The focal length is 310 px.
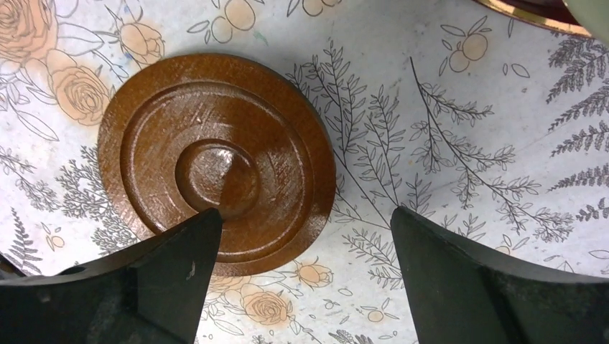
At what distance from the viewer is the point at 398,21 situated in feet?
0.397

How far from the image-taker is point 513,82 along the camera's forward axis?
12.7 centimetres

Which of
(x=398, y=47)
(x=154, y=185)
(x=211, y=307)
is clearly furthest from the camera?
(x=211, y=307)

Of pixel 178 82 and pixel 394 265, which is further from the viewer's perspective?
pixel 394 265

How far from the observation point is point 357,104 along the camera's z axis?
0.135m

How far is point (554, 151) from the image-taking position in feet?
0.452

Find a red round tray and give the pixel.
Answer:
(528, 7)

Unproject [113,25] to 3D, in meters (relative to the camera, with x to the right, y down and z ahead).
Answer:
(-0.080, -0.062, 0.127)

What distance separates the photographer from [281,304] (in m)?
0.183

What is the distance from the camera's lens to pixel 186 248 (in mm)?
107

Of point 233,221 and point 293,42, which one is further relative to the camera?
point 233,221

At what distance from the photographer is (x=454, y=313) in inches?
3.36

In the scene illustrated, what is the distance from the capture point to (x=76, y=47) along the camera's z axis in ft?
0.433

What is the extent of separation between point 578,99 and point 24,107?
0.808ft

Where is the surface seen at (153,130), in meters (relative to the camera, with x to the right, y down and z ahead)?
(-0.067, -0.020, 0.135)

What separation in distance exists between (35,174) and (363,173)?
0.167 metres

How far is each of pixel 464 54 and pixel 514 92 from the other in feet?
0.091

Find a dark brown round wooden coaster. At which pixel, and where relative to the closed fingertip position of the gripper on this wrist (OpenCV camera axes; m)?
[215, 162], offset (-0.041, -0.024, -0.008)

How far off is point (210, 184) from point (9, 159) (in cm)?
10.6

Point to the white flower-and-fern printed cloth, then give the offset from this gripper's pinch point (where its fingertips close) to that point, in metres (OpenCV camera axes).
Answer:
(444, 143), offset (0.063, -0.033, -0.010)
